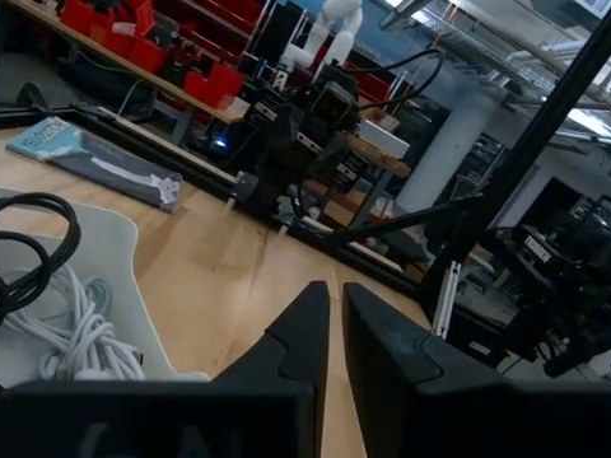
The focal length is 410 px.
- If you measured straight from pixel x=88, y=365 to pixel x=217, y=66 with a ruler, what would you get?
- 225.4 cm.
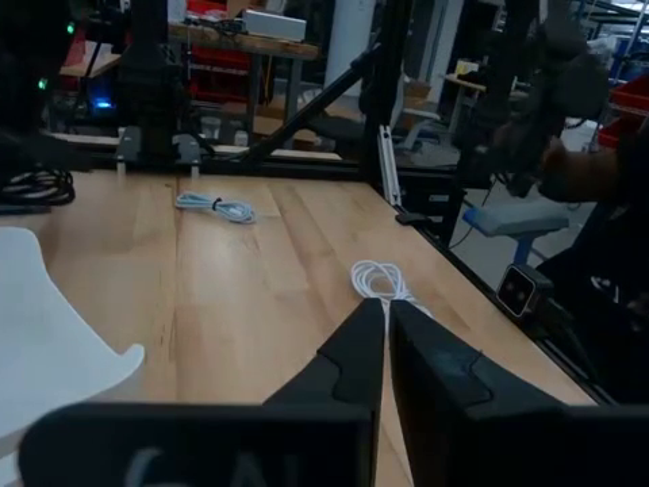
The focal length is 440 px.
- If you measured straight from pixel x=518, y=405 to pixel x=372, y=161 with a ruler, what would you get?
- 78.5 cm.
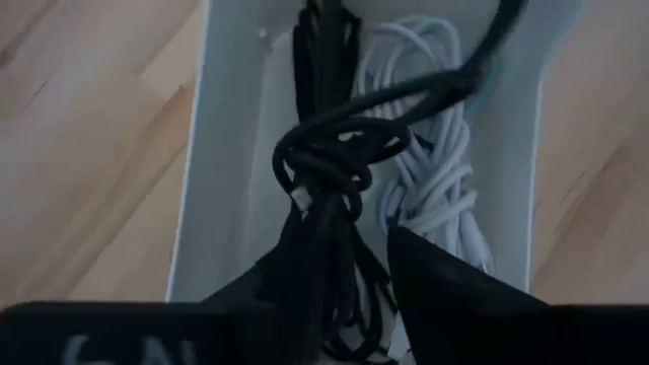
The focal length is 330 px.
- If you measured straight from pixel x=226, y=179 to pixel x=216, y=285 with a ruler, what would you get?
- 5.4 cm.
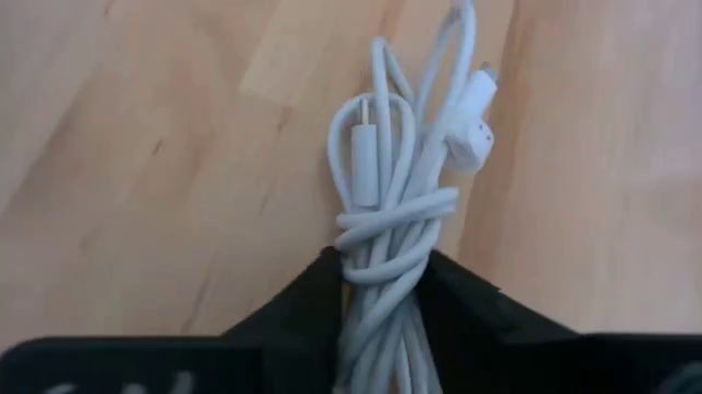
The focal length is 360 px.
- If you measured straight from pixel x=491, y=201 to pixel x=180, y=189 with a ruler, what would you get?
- 10.7 cm.
